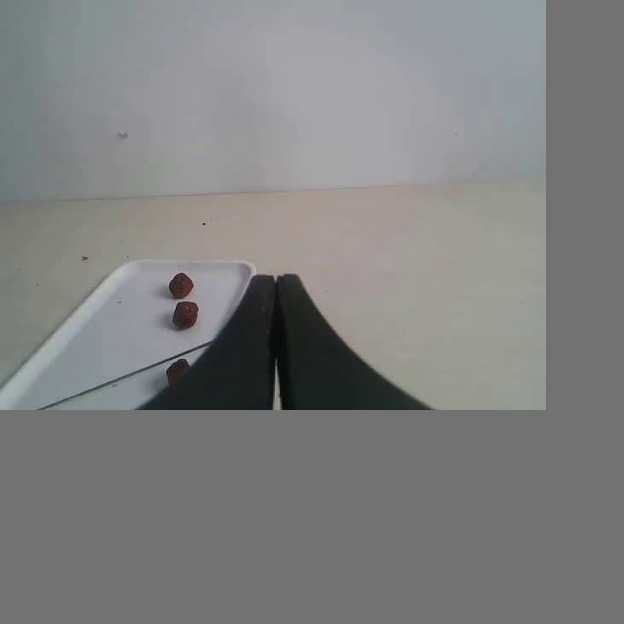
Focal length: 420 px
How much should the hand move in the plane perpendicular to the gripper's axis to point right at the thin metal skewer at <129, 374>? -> Left by 12.5 cm / down by 21.3 cm.
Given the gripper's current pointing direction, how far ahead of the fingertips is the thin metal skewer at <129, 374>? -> 19.5 cm.
